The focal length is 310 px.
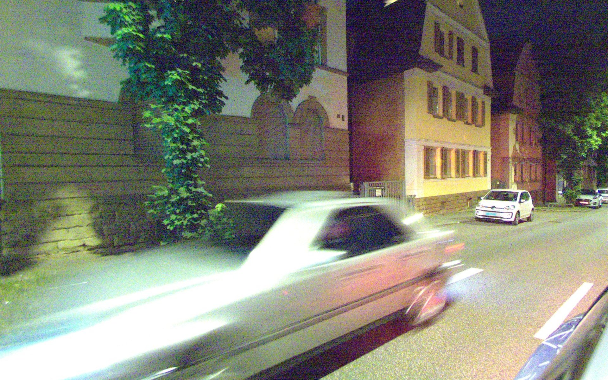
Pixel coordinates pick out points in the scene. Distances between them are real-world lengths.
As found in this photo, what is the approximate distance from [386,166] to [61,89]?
13.4m

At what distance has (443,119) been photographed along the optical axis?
53.0 ft

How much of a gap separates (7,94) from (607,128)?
31.4 meters

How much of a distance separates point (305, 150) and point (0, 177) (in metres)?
7.32

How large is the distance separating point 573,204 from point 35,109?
30.9m

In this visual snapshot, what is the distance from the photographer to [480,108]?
19.6m

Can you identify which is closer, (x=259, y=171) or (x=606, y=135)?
(x=259, y=171)

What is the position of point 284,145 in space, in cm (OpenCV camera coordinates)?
(-48, -124, 977)

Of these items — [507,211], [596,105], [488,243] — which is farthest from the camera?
[596,105]

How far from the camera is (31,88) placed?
5.81m

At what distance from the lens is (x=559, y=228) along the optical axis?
39.5 ft

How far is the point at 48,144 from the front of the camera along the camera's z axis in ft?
19.5

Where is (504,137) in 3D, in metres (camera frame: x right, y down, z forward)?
(15.24, -3.48, 23.36)

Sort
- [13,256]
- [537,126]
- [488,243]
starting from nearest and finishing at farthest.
1. [13,256]
2. [488,243]
3. [537,126]

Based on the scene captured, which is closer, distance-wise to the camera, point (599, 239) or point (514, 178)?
point (599, 239)

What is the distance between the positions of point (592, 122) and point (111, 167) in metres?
28.1

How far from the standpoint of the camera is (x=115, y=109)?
6.64m

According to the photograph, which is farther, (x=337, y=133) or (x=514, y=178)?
(x=514, y=178)

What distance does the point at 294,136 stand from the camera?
977 cm

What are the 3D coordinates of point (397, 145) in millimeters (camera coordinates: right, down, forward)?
(4772, -1920, 15418)

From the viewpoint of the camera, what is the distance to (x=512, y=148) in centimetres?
2316

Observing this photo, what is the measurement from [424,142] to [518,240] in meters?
6.73

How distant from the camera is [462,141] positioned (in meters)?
17.6
